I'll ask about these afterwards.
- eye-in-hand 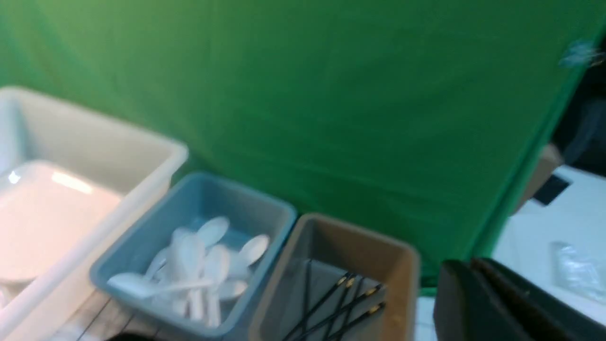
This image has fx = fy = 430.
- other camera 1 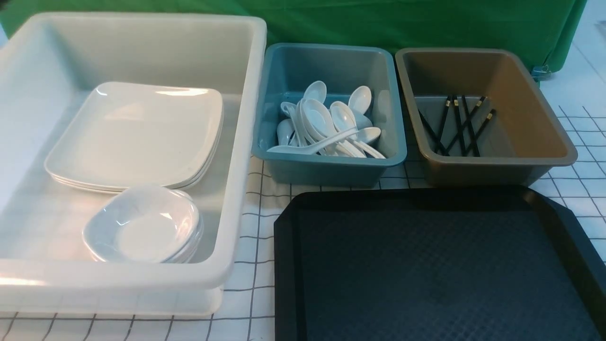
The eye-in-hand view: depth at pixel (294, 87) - 690 millimetres
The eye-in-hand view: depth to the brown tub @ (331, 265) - 826 millimetres
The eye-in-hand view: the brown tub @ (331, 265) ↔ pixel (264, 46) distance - 420 millimetres
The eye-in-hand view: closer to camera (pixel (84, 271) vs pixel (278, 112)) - Pixel (84, 271)
